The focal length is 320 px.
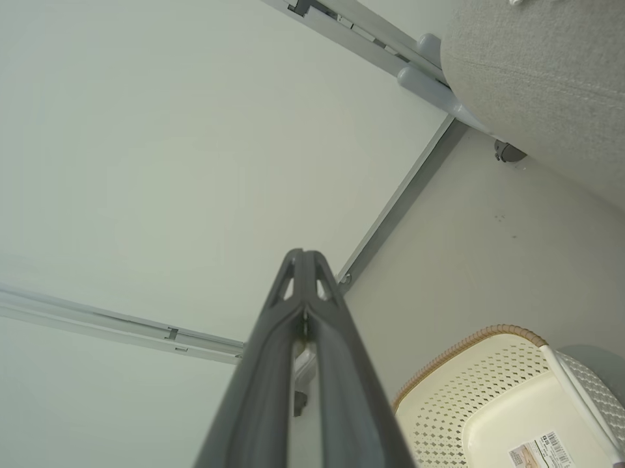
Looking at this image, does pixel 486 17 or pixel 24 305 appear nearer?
pixel 486 17

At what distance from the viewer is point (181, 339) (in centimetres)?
98.0

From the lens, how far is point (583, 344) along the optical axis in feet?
1.454

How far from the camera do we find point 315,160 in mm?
772

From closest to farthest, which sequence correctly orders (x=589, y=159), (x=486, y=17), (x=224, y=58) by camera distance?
(x=589, y=159)
(x=486, y=17)
(x=224, y=58)

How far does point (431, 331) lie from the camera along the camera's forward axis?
2.257 feet

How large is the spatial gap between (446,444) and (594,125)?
508 millimetres

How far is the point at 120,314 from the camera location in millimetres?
976

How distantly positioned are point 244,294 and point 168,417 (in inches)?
14.93

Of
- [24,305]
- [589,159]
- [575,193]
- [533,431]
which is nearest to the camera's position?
[589,159]

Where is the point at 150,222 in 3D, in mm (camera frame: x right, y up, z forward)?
(-426, 29, 812)

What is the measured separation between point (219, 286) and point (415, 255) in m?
0.568

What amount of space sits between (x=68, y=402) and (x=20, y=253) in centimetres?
42.1

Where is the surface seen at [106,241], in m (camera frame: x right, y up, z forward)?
(-0.559, -0.021, 0.826)

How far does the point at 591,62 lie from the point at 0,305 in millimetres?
1218

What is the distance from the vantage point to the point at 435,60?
66.0 cm

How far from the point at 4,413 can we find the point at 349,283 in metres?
1.010

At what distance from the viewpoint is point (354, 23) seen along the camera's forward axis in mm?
623

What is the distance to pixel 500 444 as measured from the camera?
487 millimetres

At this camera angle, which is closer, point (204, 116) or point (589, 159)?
point (589, 159)

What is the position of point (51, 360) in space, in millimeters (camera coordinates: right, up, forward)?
(-664, -324, 757)

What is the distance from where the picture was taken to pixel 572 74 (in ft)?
0.723
